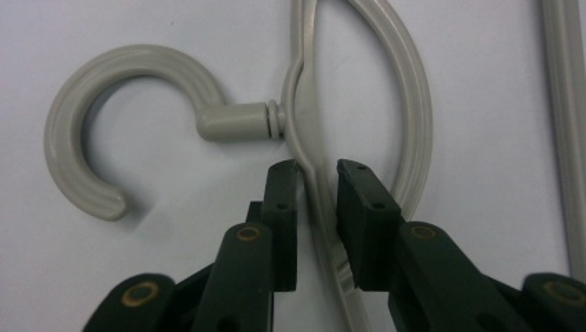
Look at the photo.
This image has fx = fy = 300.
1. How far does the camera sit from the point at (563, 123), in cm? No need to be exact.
I'd estimate 11 centimeters.
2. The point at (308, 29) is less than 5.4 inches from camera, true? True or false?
True.
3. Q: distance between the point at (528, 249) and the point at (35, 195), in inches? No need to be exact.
Roughly 7 inches in a straight line.
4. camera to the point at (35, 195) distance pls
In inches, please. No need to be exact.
It's roughly 4 inches from the lens.
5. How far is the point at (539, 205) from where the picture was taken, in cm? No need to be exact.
About 11 centimeters.
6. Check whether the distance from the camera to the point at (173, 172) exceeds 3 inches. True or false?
True.
